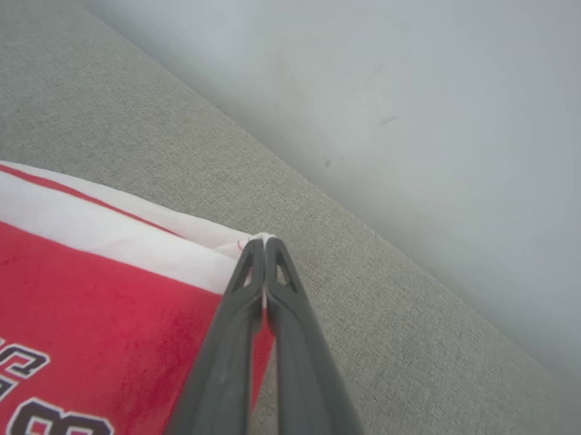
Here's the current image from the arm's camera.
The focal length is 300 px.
At which pixel can you see the garment, and how far away, in centimeters?
Answer: column 40, row 284, 11.8 cm
Say the depth of the pale wall @ column 463, row 151.
Answer: 27.1 cm
Distance between the spot at pixel column 374, row 275 and the spot at pixel column 484, row 205 please
Answer: 16.0 cm
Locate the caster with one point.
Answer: I can't tell, because I don't see any caster.
